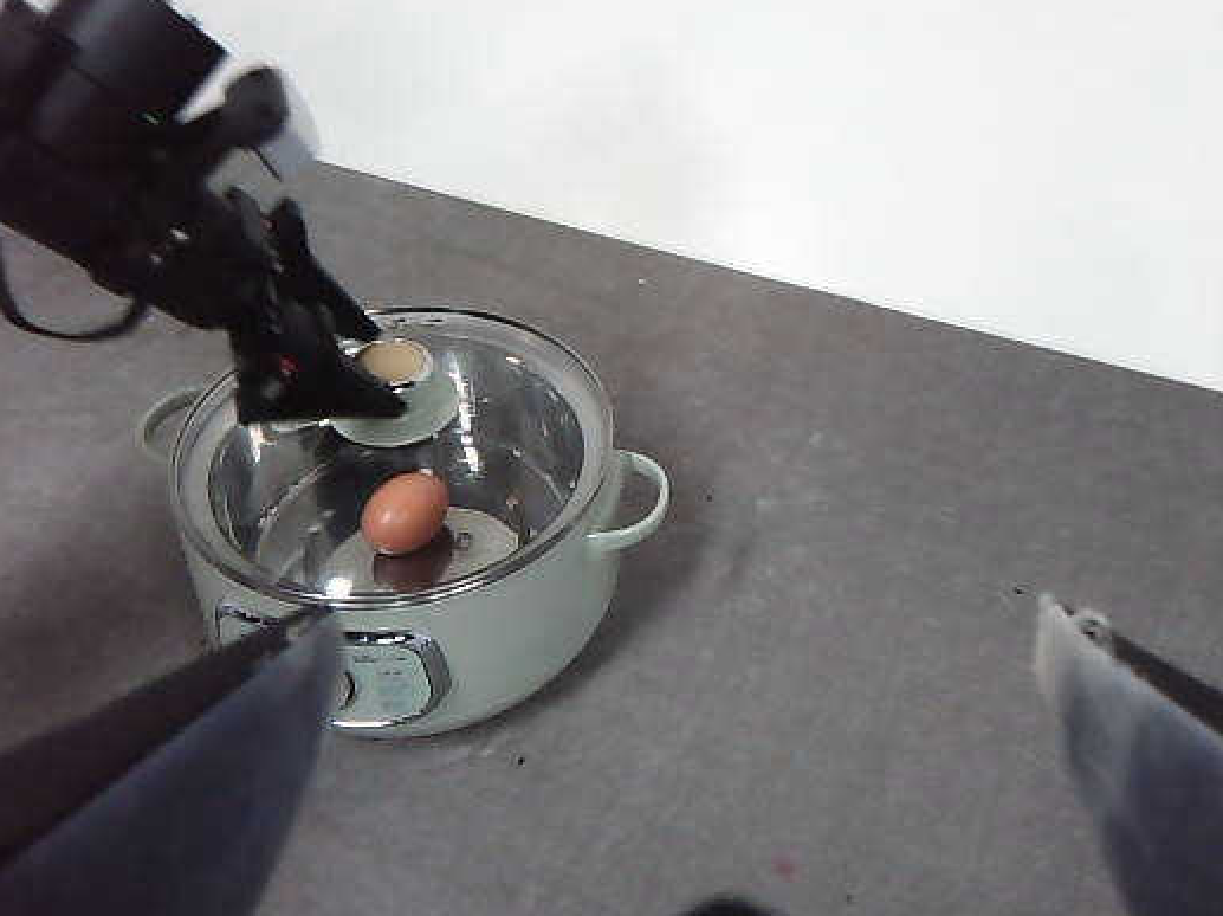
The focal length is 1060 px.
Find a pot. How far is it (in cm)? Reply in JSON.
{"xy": [462, 628], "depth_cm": 53.9}
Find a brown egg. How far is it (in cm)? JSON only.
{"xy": [403, 517], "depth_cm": 62.2}
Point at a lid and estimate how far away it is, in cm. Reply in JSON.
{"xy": [273, 498], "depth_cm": 64.4}
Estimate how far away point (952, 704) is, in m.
0.65
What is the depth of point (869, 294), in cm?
95.0
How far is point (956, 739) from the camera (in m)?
0.63
